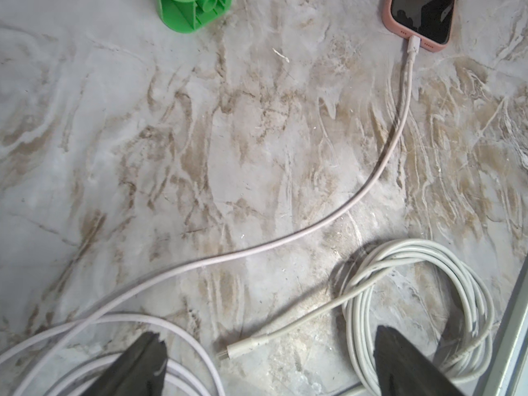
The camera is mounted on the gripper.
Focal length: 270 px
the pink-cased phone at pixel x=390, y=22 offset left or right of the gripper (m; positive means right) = 0.115
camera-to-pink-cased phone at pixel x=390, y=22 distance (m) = 0.262
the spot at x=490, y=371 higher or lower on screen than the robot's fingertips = lower
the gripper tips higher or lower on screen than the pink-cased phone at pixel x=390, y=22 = lower
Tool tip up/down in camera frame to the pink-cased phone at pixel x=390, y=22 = up
